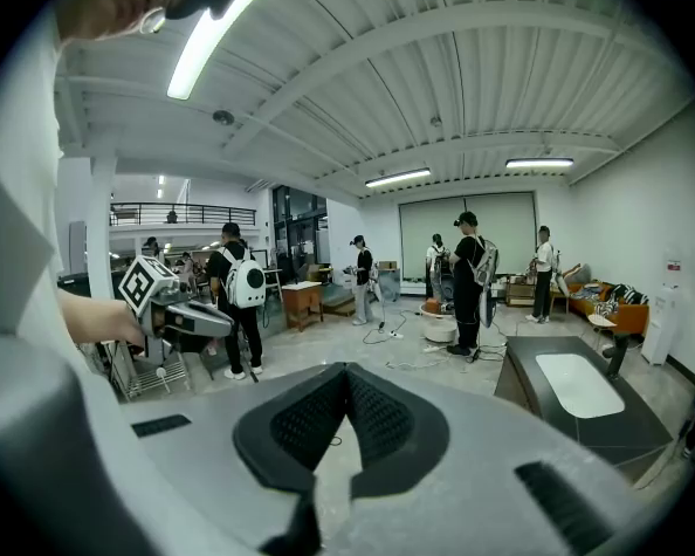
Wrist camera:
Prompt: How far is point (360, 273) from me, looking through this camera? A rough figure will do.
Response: It's about 2.9 metres away.

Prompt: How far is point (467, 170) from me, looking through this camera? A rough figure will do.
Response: It's about 3.1 metres away.

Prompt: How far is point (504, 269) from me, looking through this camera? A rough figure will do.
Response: It's about 3.5 metres away.

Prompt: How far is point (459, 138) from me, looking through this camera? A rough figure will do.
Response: It's about 1.9 metres away.

